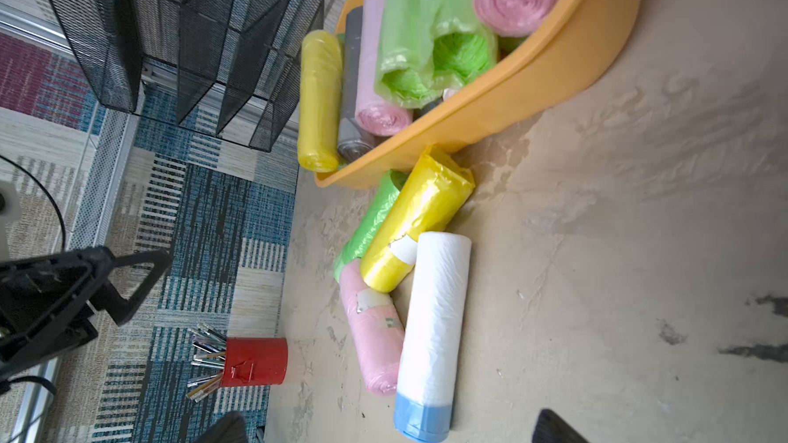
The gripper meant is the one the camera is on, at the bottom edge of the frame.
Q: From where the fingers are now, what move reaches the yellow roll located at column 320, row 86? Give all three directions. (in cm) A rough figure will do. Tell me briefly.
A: Approximately 7 cm left, 10 cm up and 29 cm forward.
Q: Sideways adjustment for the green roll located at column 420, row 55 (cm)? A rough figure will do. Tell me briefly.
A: Roughly 2 cm right.
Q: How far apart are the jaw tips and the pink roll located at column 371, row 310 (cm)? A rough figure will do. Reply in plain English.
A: Around 20 cm to the pink roll located at column 371, row 310.
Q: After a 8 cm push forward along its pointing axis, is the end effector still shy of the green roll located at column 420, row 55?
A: yep
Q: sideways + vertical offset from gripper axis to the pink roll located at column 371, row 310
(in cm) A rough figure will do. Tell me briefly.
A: The gripper should go 2 cm left and 9 cm down.
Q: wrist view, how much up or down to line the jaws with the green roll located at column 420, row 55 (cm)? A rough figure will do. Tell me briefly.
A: 11 cm up relative to the gripper axis.
